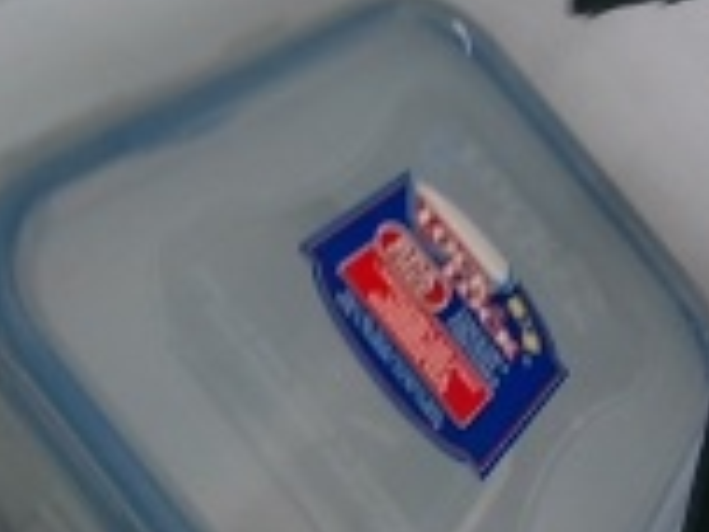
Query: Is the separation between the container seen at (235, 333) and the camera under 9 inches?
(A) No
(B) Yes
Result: (B)
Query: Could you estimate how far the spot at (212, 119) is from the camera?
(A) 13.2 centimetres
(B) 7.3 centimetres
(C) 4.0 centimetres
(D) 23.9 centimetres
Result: (A)
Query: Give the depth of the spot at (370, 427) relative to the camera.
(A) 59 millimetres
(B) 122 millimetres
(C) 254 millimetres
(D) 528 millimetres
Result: (B)
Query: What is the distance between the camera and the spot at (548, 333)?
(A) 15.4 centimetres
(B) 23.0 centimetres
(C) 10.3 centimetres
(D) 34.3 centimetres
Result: (A)
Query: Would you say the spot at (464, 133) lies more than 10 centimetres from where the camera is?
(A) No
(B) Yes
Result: (B)
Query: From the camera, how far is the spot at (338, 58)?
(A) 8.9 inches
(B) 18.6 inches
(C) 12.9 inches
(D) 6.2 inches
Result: (D)
